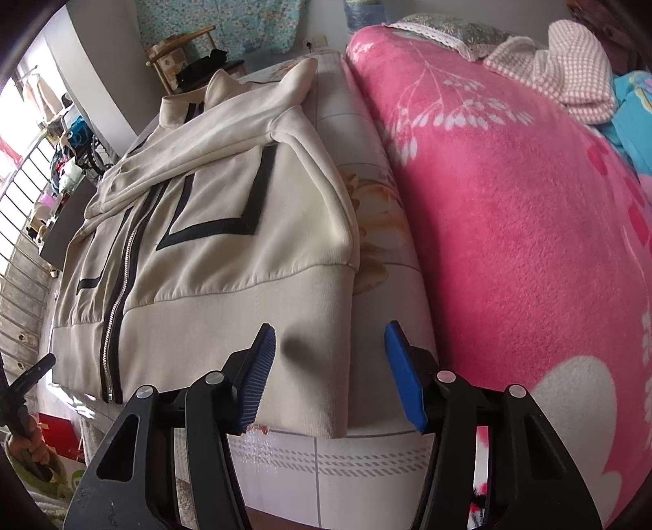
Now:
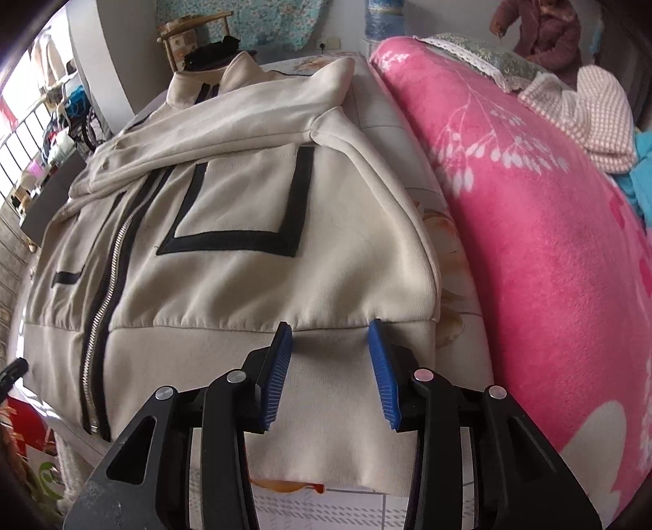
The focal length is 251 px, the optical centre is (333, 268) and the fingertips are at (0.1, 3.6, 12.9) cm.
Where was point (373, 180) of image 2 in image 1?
[309, 164]
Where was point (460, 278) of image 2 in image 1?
[390, 234]
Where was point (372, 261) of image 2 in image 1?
[306, 228]
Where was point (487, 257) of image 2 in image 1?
[427, 214]
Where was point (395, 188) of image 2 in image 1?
[325, 167]
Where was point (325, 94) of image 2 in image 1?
[284, 97]
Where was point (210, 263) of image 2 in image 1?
[192, 249]
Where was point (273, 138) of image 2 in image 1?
[242, 143]
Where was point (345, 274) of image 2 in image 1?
[283, 240]
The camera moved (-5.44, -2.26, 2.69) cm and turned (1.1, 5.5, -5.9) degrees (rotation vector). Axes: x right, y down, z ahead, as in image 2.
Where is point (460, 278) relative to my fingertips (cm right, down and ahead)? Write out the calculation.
Match in image 1: (390, 234)
Lens distortion: too large to triangulate
Depth ≈ 13.8 cm
Right of the camera ≈ 7.7 cm
Down from the camera ≈ 0.6 cm
Offset = (right, down, depth) - fingertips = (7.7, 0.6, 13.8) - (0.1, 3.6, 12.9) = (7.6, -3.0, 0.9) cm
Would closing now pinch that exact spot? no
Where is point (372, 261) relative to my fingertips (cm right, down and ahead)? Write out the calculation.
Match in image 1: (306, 228)
Lens distortion: small
Corrected for the turn = (306, 228) rotated by (-1.1, -5.5, 5.9) degrees = (286, 229)
Disparity in x = 286 - 372 = -86 px
Pixels from centre = 286 - 333 = -47 px
Depth = (focal length * move right - pixels from centre * move ahead) / disparity = (251 * (-5.44) - (-47) * 2.69) / (-86) = (-1365.44 - (-126.43)) / (-86) = -1239.01 / (-86) = 14.4 cm
Right of the camera = (x - centre x) * depth / focal length = (372 - 333) * 14.4 / 251 = 2.2 cm
Down from the camera = (y - centre y) * depth / focal length = (261 - 268) * 14.4 / 251 = -0.4 cm
Offset = (right, down, depth) - fingertips = (2.2, -0.4, 14.4) - (0.1, 3.6, 12.9) = (2.1, -4.0, 1.5) cm
Would closing now pinch that exact spot? no
